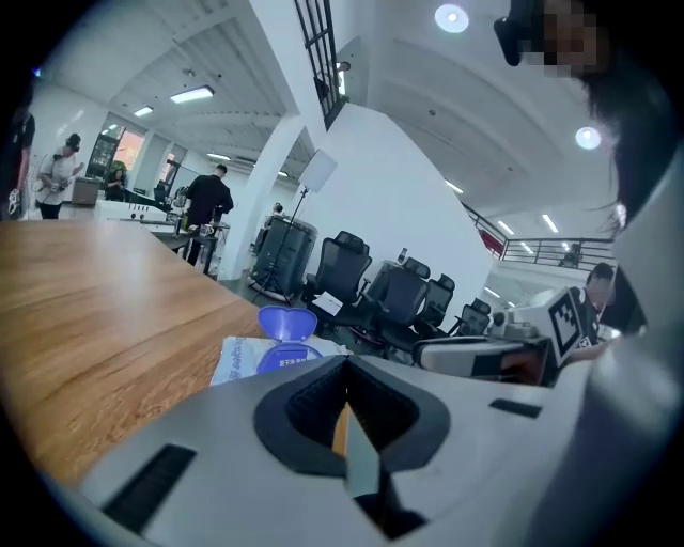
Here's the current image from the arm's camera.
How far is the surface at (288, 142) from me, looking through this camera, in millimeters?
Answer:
about 1709 mm
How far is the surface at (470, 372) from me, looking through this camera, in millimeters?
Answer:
about 112 mm
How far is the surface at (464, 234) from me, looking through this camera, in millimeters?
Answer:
about 2578 mm
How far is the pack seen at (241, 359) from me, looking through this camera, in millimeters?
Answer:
about 192 mm
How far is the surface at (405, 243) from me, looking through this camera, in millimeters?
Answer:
about 2599 mm
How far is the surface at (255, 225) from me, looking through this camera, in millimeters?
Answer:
about 1970 mm
